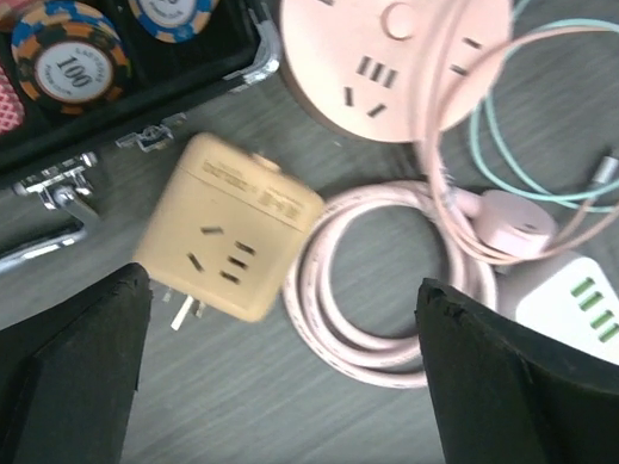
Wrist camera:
Question: If the poker chip case at column 28, row 147 gets towed away from the middle of the image, which side goes first, right or left?
Answer: Left

Question: If you push the poker chip case at column 28, row 147 toward the centre of the photo, on which side of it are you, right or left?
Answer: Left

